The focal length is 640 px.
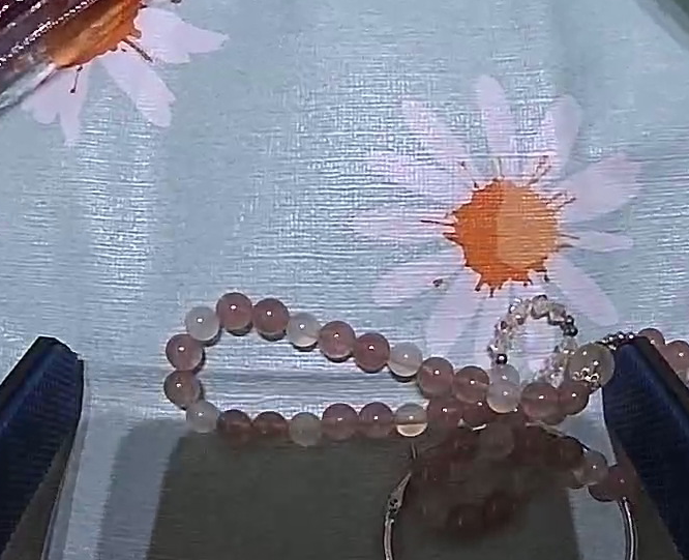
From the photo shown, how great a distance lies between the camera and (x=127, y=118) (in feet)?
0.38

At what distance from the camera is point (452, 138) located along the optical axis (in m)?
0.11

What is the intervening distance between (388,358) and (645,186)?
5.6 cm

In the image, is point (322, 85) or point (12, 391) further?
point (322, 85)

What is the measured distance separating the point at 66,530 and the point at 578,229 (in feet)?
0.33

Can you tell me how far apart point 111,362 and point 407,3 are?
0.09 metres

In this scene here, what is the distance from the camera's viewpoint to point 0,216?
109mm

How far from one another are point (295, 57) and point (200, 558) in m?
0.09

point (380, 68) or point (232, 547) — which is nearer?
point (232, 547)

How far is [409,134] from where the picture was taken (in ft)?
0.36

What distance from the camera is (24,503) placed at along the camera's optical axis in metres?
0.08

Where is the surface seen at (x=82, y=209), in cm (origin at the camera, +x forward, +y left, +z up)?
(10.9, 4.8, 1.2)

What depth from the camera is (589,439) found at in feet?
0.31

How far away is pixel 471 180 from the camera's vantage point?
107mm

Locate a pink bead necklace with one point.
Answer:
[342,393]

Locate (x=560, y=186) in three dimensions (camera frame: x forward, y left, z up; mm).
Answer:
(107, -38, 15)

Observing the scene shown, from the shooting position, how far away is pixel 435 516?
92 mm
